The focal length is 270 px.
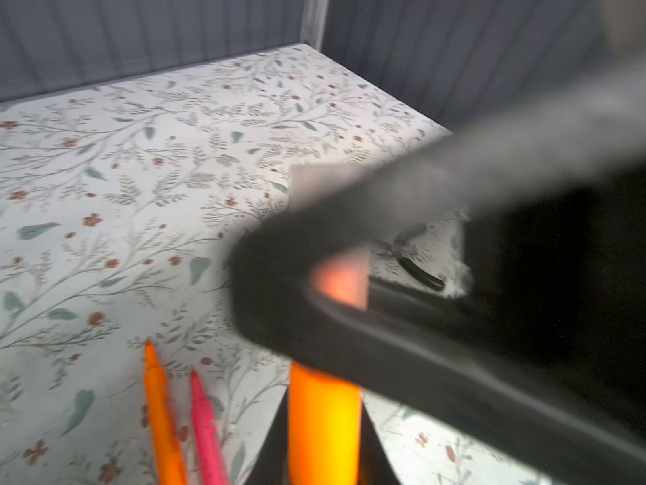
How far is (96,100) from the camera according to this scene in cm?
39.1

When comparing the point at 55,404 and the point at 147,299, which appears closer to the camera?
the point at 55,404

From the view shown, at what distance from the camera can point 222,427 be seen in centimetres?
20.9

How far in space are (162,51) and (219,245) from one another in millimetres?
426

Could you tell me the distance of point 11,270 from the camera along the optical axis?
0.238 metres

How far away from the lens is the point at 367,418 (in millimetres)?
76

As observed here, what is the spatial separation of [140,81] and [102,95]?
66 millimetres

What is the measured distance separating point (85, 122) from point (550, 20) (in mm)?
733

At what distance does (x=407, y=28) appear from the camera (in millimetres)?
591

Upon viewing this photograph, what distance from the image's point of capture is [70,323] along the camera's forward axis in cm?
22.5

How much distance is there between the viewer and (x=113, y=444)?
189 millimetres

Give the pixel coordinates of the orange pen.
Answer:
[324, 413]

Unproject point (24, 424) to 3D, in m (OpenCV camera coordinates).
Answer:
(-0.206, 0.118, 0.184)

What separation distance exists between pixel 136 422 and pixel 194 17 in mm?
611

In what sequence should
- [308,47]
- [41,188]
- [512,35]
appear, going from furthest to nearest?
[308,47] > [512,35] > [41,188]

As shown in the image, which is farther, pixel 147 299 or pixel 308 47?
pixel 308 47

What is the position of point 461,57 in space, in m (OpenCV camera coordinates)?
(0.281, -0.352, 0.555)

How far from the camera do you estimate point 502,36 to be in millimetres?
503
